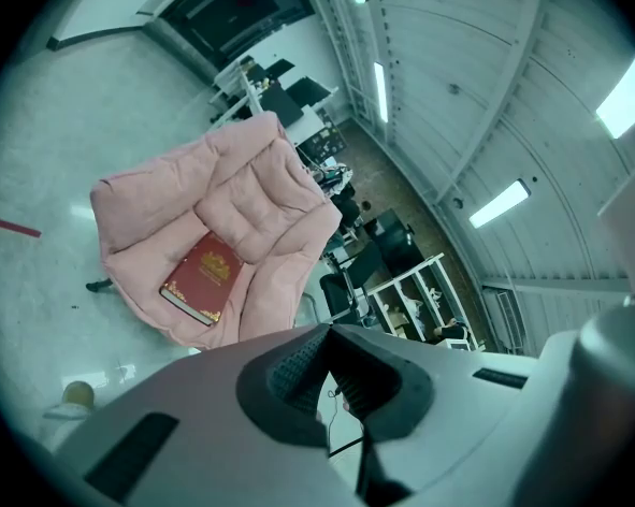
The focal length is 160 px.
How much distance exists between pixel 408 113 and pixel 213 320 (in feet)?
12.22

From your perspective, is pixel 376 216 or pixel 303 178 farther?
pixel 376 216

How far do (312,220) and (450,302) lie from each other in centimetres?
313.0

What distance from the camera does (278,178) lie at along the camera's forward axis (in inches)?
25.43

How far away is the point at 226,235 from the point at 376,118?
4.37 m

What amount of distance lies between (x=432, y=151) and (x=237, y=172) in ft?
10.66

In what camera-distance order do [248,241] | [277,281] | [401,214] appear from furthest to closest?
[401,214] > [248,241] > [277,281]

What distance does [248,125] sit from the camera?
47.4 centimetres

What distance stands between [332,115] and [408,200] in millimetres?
3094

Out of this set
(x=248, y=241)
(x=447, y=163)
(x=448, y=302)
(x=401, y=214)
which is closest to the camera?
(x=248, y=241)

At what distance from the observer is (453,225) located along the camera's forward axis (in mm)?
2651

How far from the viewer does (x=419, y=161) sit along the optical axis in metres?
2.81

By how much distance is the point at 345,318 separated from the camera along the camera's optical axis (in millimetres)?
1262

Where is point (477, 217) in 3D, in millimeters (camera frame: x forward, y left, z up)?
(1579, -2133, 455)

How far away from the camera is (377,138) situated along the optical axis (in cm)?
342.2

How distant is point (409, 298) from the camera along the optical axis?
263.0 cm

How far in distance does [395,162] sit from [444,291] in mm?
2964

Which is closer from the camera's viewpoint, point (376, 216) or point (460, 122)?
point (460, 122)

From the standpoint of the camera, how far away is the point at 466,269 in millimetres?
2515

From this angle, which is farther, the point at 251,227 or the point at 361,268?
the point at 361,268

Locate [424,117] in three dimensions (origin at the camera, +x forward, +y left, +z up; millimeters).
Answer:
(1803, -1711, 2186)

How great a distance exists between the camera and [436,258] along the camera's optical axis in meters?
2.34

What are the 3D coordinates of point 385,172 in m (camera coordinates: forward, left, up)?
(3.307, -1.550, 1.870)
